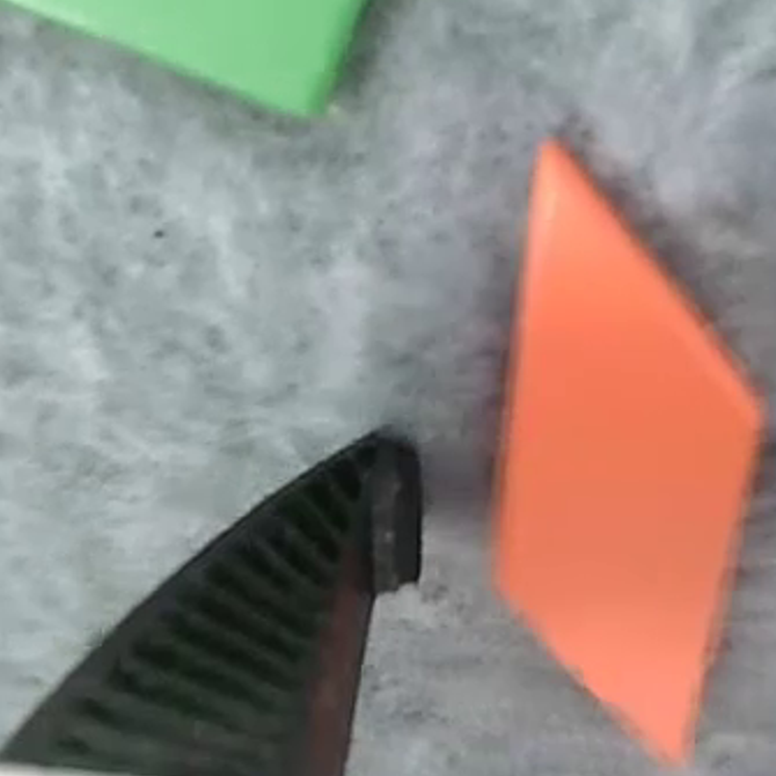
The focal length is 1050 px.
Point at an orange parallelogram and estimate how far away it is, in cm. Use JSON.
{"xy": [631, 411], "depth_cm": 12.1}
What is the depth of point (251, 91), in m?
0.109
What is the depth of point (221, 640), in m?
0.092
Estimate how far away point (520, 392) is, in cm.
12.1
